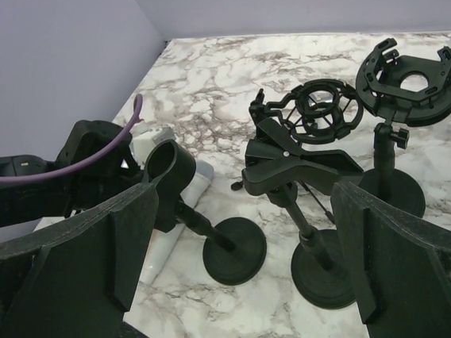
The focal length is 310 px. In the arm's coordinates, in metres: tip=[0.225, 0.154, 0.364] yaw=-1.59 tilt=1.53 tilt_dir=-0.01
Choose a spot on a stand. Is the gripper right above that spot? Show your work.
Stand: at (320, 274)
Where the gripper would land: (341, 313)
Gap right in the image ≈ -0.019 m
Gap up in the image ≈ 0.050 m
Image right, in the arm's axes = (cos(yaw), sin(yaw)) = (cos(-1.59), sin(-1.59)) = (-0.019, -1.000)
Image up, in the arm's axes = (-sin(yaw), cos(yaw)) = (1.000, -0.019)
Move = gap right × image right + gap up × image up = -0.019 × (-0.019, -1.000) + 0.050 × (1.000, -0.019) = (0.050, 0.018) m
New position = tip + move = (0.225, 0.154) + (0.050, 0.018) = (0.275, 0.172) m
Length of the move = √(0.050² + 0.018²) = 0.053 m
Lined up (within 0.02 m)? 0.053 ≥ 0.02, so no
